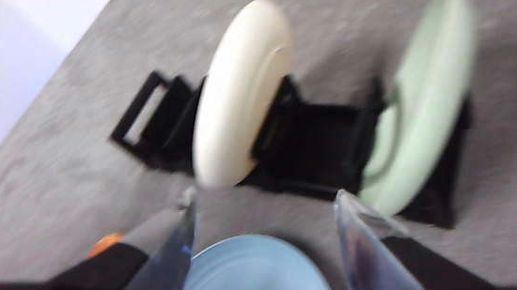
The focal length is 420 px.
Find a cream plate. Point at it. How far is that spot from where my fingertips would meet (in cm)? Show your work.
Where the fingertips would meet: pixel (267, 203), depth ≈ 13.4 cm
Cream plate: pixel (242, 104), depth ≈ 35.0 cm
Ahead = object depth − fingertip depth = 35.0 − 13.4 = 21.6 cm
Right of the fingertips ≈ -2.1 cm
Down from the fingertips ≈ -4.0 cm
Distance = √(ahead² + right² + down²) = √(21.6² + (-2.1)² + (-4.0)²) = 22.1 cm
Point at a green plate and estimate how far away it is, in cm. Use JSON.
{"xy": [425, 94], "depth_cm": 24.3}
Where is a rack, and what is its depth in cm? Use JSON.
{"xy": [307, 143], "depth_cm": 48.0}
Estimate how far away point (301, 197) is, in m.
0.448
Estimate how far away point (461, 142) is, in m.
0.393
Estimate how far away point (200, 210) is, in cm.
50.0
